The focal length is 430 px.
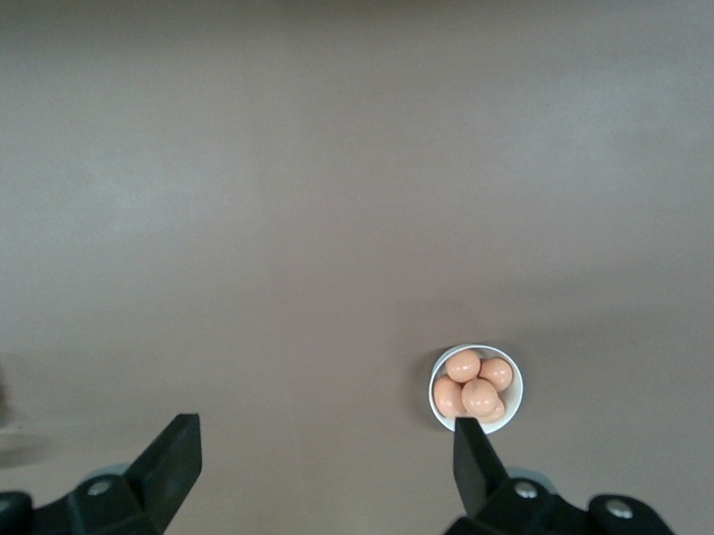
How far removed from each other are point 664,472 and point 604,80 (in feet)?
1.756

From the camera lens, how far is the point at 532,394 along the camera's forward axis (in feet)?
1.905

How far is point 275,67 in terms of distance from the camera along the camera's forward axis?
1.728 feet

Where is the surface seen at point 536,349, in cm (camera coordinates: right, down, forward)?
(23.5, 10.7, 57.4)

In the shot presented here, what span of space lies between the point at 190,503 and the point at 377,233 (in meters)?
0.453

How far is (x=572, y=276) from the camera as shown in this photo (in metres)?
0.564

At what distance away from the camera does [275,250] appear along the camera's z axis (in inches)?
21.80

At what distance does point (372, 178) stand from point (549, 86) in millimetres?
249

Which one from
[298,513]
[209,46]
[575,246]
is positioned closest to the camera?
[209,46]

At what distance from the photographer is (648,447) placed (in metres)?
0.591

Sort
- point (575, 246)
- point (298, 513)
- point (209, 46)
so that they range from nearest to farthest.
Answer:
point (209, 46)
point (575, 246)
point (298, 513)

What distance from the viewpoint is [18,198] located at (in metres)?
0.541

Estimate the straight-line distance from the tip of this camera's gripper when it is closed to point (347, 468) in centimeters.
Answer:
47.7

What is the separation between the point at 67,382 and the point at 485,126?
641 mm

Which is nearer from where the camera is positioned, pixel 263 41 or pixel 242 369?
pixel 263 41

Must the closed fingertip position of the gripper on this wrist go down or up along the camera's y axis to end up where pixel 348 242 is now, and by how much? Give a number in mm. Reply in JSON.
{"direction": "up", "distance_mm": 94}

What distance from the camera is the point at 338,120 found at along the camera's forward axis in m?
0.536

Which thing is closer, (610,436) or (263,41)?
(263,41)

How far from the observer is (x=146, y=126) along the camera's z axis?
1.747 ft

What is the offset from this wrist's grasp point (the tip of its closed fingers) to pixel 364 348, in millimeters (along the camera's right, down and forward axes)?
(17, 45, 407)

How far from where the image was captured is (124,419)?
57.7 cm

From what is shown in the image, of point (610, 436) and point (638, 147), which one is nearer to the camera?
point (638, 147)

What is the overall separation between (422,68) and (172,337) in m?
0.469

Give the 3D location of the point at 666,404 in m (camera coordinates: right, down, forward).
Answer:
(0.420, 0.185, 0.585)

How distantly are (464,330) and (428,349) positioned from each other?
5.3 cm

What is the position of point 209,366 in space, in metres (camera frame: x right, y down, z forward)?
(-0.200, 0.129, 0.571)

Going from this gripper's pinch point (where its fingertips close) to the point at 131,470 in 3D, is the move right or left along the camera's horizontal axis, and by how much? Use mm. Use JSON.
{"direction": "left", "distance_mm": 51}
